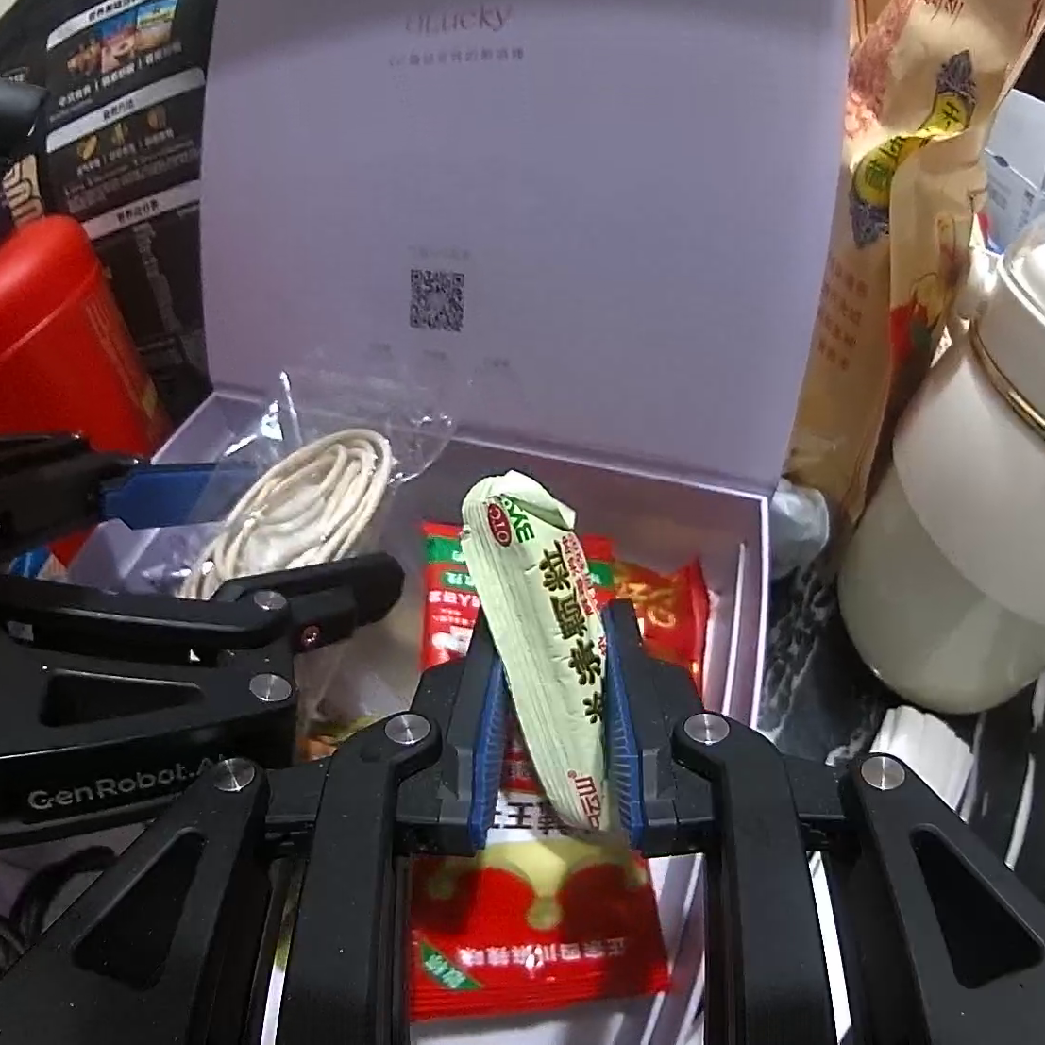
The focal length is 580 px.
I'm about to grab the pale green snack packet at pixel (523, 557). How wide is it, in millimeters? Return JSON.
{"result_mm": 18}

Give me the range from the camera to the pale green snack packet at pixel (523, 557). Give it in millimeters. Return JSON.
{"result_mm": 97}

